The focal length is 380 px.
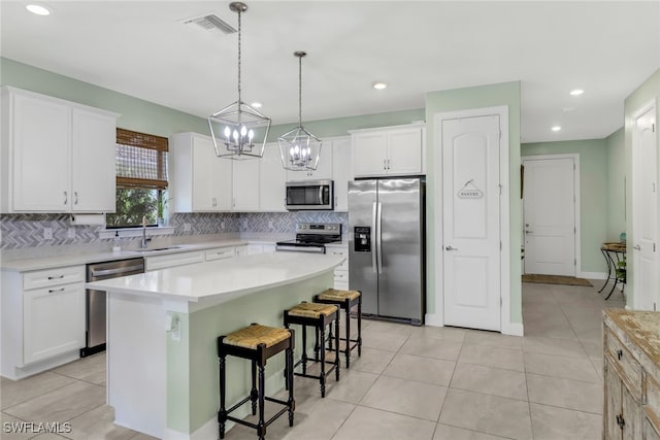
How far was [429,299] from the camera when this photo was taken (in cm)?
448

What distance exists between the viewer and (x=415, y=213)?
440cm

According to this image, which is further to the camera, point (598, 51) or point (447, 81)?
point (447, 81)

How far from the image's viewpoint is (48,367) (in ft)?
10.8

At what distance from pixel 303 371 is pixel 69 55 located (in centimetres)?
343

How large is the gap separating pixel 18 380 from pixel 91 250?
1441mm

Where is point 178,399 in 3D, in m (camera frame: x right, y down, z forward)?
(-0.85, 1.01, 2.13)

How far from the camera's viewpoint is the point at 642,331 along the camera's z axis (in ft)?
4.91

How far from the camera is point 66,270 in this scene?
3350 millimetres

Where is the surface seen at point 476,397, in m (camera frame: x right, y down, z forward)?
(1.07, 1.29, 2.74)

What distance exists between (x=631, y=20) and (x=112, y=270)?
484 centimetres

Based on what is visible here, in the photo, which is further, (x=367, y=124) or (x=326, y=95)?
(x=367, y=124)

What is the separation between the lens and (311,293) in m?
3.38

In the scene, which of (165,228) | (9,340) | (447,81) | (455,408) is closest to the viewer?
(455,408)

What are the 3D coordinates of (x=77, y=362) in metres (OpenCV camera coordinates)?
(-2.30, 1.30, 3.44)

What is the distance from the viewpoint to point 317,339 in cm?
313

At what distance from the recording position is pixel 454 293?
4.33 meters

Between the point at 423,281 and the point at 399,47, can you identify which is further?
the point at 423,281

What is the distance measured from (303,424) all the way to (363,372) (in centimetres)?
90

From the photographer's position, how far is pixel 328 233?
571 centimetres

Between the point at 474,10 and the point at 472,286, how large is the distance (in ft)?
9.16

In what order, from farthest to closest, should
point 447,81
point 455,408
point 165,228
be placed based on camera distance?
point 165,228 > point 447,81 > point 455,408

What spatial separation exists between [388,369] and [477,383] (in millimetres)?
715
